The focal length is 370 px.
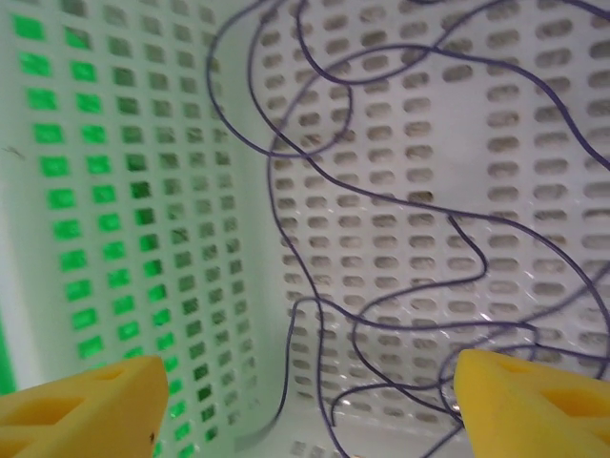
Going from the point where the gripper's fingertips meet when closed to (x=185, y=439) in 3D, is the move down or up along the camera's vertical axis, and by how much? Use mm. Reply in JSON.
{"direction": "down", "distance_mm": 52}

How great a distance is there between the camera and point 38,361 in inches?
4.62

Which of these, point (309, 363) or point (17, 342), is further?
point (309, 363)

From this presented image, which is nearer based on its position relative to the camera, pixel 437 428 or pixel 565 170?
pixel 565 170

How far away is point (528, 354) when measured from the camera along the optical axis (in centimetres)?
15.0

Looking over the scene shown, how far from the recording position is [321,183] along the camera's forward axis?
17.0cm

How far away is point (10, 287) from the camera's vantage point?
114mm

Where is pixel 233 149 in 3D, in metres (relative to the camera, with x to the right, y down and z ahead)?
(-0.035, -0.039, 0.179)

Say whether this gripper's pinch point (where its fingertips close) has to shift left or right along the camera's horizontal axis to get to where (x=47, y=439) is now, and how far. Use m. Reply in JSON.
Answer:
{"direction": "left", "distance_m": 0.041}

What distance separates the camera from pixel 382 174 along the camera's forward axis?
0.158 metres

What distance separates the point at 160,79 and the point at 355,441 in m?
0.194

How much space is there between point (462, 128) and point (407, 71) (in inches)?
1.24

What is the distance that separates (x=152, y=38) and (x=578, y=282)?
0.192 metres

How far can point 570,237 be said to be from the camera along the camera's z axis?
136mm

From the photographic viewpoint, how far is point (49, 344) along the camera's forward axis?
0.119 metres

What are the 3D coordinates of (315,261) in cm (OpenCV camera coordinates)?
(0.4, 1.6, 17.9)

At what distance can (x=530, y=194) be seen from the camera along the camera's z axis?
13.9cm

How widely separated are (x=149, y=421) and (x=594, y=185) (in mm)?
158

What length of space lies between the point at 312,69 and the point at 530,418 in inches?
5.73

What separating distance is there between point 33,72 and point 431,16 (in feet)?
0.457

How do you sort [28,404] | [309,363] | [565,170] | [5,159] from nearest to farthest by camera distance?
[28,404], [5,159], [565,170], [309,363]

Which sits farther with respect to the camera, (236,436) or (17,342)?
(236,436)

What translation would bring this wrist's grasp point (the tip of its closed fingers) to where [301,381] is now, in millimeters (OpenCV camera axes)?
(-4, 45, 103)

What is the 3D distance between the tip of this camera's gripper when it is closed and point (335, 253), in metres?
0.085

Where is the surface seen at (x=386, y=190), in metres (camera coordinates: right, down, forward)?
(0.034, -0.017, 0.159)

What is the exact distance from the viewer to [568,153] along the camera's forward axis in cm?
13.2

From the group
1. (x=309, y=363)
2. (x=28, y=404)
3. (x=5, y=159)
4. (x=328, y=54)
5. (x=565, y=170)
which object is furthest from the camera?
(x=309, y=363)
